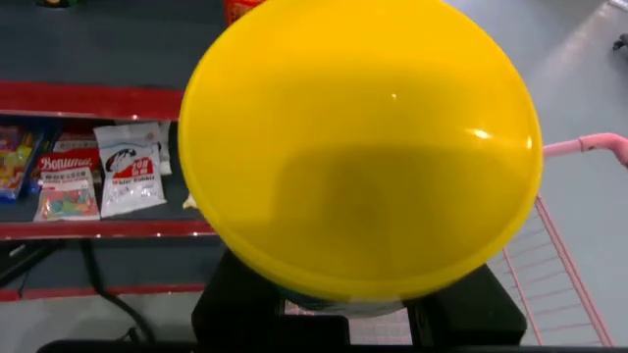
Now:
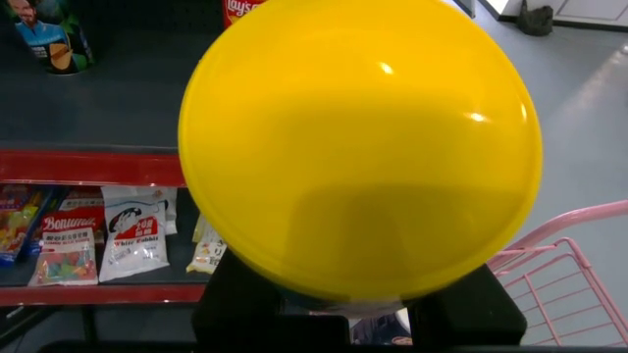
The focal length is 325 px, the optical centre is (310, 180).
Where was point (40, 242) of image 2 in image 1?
[39, 181]
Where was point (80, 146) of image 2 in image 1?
[85, 79]
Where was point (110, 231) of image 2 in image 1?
[107, 171]
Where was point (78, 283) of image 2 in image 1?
[81, 219]
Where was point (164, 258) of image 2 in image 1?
[161, 196]
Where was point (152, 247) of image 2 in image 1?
[149, 186]
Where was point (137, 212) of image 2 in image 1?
[132, 153]
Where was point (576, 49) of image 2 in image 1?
out of view
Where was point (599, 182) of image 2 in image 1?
[569, 134]
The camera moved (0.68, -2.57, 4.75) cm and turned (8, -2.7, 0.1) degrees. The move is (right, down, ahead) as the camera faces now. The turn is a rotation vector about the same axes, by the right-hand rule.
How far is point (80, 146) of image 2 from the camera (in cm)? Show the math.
In image 1: (85, 79)
Lens distortion: small
Without the rotation = (85, 79) rotated by (-8, 2.7, -0.1) degrees = (113, 130)
Disparity in x = 113 - 80 = 33 px
Pixels from centre = 113 - 310 = -197 px
Depth = (focal length · move right - pixels from centre · move ahead) / disparity = (325 · 0.68 - (-197) · 4.75) / 33 = (221 - (-935.75)) / 33 = 1156.75 / 33 = 35.1 cm
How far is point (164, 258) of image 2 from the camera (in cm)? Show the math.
In image 1: (161, 196)
Lens distortion: small
Without the rotation = (161, 196) rotated by (-8, 2.7, -0.1) degrees = (177, 242)
Disparity in y = 242 - 258 = -16 px
Pixels from centre = 242 - 180 = 62 px
Depth = (focal length · move down - pixels from centre · move ahead) / disparity = (325 · (-2.57) - 62 · 4.75) / (-16) = (-835.25 - 294.5) / (-16) = -1129.75 / (-16) = 70.6 cm
